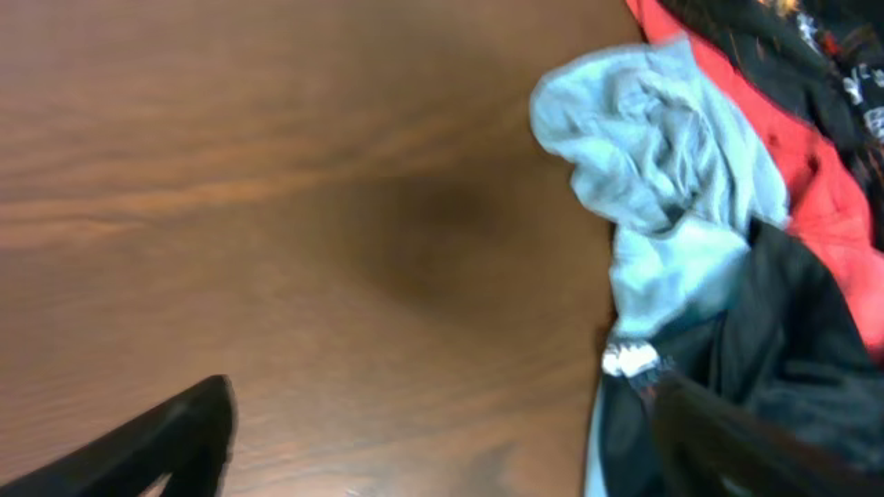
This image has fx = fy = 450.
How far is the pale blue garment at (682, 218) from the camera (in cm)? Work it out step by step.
Actual size ~ 18.3 cm
Edge pixels: (616, 48), (718, 311)
Apparent size = sqrt((718 - 616)**2 + (311 - 48)**2) = 282 px
Depth = focal length * actual size / apparent size = 450 * 18.3 / 282 = 29.2 cm
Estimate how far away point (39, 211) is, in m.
0.28
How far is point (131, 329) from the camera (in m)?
0.26
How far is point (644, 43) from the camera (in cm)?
34.7
